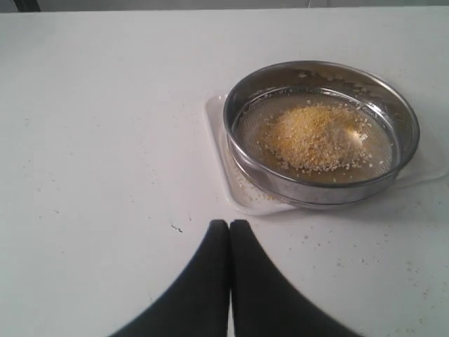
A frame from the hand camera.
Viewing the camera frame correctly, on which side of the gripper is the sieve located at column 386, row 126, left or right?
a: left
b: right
b
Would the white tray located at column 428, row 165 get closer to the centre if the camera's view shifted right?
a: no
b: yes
b
